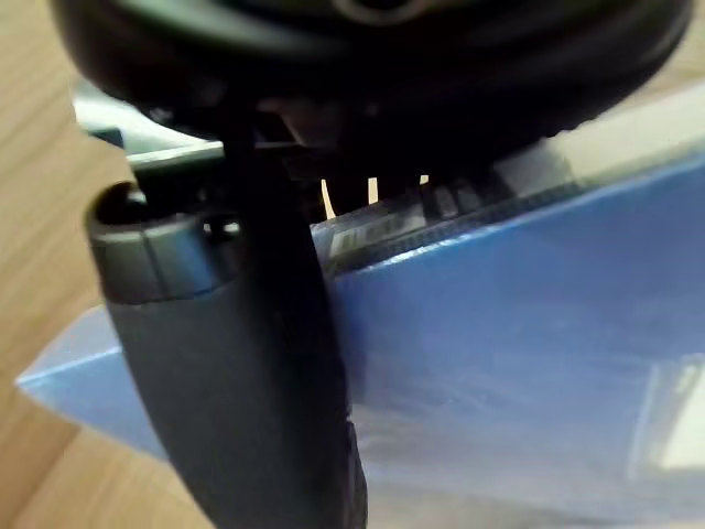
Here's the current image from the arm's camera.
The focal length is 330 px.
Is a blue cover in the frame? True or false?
true
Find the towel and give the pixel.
no towel in view
